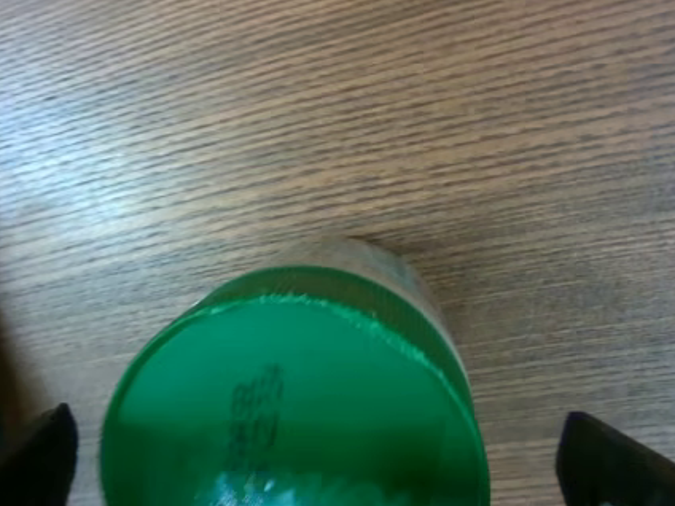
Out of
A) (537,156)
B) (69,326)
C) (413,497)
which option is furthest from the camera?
(69,326)

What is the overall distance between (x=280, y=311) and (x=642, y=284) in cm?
12.3

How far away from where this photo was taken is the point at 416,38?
0.153m

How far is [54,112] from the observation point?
0.170 metres

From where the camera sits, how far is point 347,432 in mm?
81

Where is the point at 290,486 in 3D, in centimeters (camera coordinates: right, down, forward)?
(-0.8, 3.7, 8.3)

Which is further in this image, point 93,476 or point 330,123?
point 93,476

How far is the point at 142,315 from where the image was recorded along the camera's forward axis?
0.174 m

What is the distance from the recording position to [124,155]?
168 millimetres

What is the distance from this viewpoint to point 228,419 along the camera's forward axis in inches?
3.27

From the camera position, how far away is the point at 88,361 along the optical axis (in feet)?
0.586

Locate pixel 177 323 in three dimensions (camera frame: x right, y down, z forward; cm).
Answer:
(-2.6, 1.2, 8.3)

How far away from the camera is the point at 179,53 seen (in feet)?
0.532

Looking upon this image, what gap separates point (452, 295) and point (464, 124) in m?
0.052

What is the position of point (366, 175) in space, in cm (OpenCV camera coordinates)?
(0.9, -2.4, 15.9)

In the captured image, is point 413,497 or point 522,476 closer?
point 413,497

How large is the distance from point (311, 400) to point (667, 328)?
125 millimetres

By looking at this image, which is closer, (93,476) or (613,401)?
(613,401)

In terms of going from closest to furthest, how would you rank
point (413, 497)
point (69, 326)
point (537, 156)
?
point (413, 497)
point (537, 156)
point (69, 326)

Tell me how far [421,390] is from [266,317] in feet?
0.086

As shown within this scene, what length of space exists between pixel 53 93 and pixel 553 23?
159 mm

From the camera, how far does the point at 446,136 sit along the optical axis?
0.155 meters
